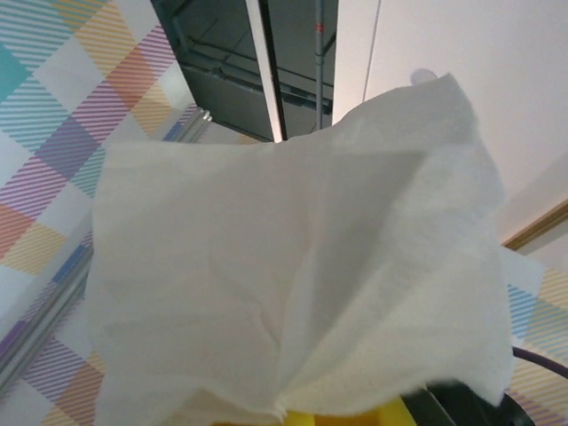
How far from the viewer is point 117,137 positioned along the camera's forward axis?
0.681 m

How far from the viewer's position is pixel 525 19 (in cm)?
127.8

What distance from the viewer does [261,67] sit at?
2.307m

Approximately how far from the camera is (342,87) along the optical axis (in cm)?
205.8

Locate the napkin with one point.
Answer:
(293, 284)

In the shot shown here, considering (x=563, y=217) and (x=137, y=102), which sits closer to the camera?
(x=137, y=102)

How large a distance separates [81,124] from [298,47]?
192.2 centimetres

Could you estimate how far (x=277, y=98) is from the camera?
8.299 feet

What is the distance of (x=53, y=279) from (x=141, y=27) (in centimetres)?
51.4

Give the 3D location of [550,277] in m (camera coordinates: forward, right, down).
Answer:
(0.674, 0.531, 0.123)

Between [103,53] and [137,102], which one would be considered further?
[137,102]

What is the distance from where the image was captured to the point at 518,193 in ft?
6.701

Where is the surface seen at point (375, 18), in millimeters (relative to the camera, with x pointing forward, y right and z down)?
(1574, 441, -893)

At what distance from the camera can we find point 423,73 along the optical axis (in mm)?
1683

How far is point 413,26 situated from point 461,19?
7.82 inches

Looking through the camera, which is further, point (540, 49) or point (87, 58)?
point (540, 49)

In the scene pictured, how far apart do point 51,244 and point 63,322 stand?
0.178 meters

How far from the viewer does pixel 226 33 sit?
9.143 ft
